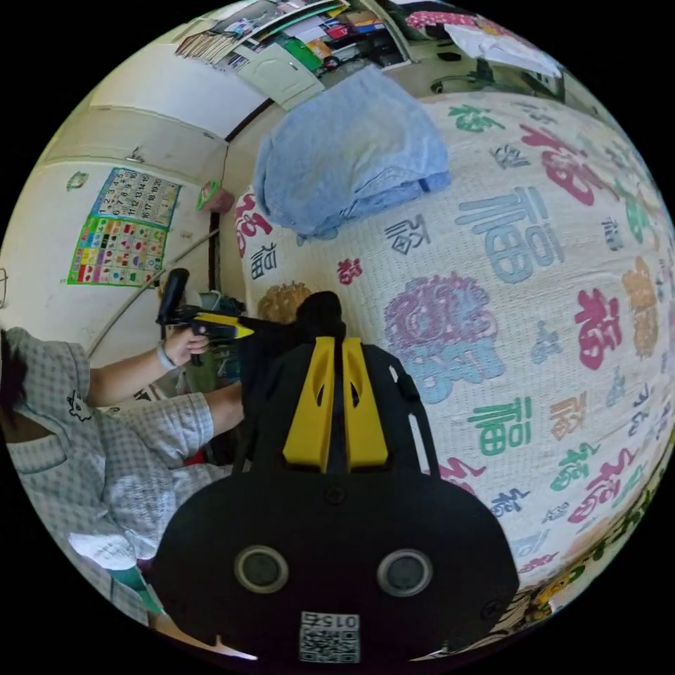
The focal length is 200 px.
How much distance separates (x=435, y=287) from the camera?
22.0 cm

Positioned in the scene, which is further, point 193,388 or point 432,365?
point 193,388

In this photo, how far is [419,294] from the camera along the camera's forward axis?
0.231m

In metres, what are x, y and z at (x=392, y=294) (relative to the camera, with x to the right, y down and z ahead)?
(0.070, -0.064, 0.248)

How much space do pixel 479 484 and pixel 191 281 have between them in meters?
1.512

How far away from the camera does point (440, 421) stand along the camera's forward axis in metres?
0.227

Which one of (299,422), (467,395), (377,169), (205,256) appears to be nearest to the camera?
(299,422)

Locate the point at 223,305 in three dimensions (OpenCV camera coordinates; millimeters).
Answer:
(-592, -197, 909)

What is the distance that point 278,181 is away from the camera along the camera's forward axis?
205mm

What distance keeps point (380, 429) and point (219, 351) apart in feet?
3.211

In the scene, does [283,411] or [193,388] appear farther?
[193,388]

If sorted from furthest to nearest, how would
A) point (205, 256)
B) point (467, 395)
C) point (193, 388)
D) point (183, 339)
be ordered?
point (205, 256), point (193, 388), point (183, 339), point (467, 395)

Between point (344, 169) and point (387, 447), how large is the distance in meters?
0.253

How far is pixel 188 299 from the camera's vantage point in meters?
0.735

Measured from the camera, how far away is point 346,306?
28.2 cm

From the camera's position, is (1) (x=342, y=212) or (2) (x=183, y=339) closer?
(1) (x=342, y=212)

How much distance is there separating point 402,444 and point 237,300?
1145mm

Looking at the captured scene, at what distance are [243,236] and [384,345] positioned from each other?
15.15 inches

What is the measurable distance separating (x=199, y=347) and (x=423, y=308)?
0.375 metres

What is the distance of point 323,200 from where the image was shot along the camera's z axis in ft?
0.658

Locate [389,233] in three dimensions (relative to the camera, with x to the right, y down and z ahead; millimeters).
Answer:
(69, -150, 240)

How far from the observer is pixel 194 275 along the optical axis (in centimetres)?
102.7

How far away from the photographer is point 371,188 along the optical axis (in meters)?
0.180
